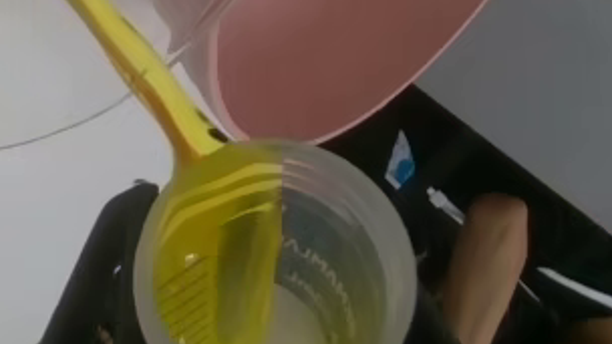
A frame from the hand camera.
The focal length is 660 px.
Does the surface at 530,7 appear deeper in the image than the surface at 139,139?
Yes
Does the surface at 480,145 appear deeper in the image than the surface at 21,314?
Yes
Does the surface at 584,85 appear deeper in the image than the surface at 423,129?
No
Estimate depth: the surface at 534,153. (in cm) Tell me briefly.
62 cm or so.
